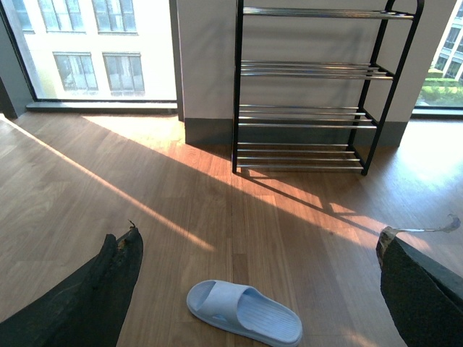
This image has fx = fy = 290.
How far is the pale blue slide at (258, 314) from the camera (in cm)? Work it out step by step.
True size ≈ 24.3 cm
Opposite edges: (189, 291), (302, 330)
Size in pixels = √((302 − 189)² + (330 − 291)²) = 120 px
Depth = focal length × true size / size in pixels = 290 × 24.3 / 120 = 58.7 cm
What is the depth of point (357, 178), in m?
1.022
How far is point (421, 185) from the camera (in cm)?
99.6
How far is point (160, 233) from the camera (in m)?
0.773
